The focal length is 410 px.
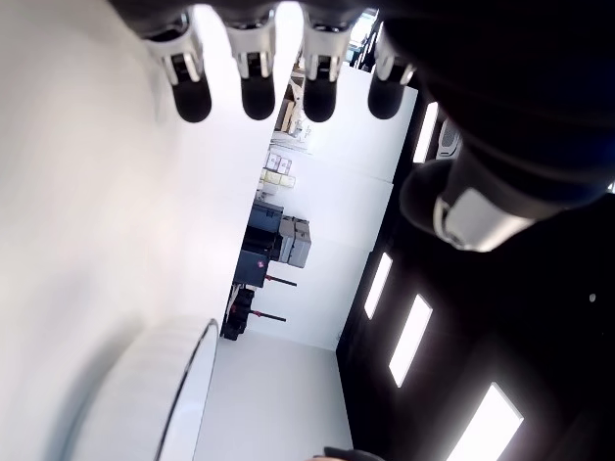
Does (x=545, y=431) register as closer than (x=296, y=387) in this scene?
Yes

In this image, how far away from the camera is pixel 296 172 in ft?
11.215

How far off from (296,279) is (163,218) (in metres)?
3.544

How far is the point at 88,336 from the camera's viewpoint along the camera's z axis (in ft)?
0.382

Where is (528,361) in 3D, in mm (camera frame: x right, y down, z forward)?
(1084, 637, 1687)

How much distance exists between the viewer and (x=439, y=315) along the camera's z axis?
2531 mm

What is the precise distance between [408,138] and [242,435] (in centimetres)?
265.6

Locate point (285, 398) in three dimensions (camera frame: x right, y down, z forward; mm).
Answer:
(-165, 1260, 2872)

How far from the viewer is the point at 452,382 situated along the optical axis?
2131mm

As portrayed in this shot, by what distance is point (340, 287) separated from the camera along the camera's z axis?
3757mm

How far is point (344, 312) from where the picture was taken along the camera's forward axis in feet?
12.675

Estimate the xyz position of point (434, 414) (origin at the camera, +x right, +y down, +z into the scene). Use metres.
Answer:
(0.756, 1.090, 2.149)

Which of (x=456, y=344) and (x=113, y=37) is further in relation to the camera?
(x=456, y=344)

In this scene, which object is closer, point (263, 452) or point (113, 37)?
point (113, 37)

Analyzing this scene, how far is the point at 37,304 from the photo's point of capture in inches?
3.15

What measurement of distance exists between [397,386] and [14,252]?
2.862 meters

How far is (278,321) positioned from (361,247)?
3.496 ft

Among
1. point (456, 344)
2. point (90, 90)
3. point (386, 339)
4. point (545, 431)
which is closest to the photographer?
point (90, 90)

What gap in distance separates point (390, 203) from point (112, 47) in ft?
11.643

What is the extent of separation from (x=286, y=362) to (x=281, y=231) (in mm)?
1104

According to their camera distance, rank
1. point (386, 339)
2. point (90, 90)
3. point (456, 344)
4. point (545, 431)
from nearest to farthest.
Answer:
point (90, 90) < point (545, 431) < point (456, 344) < point (386, 339)

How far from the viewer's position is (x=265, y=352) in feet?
11.016

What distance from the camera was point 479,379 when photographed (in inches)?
76.80
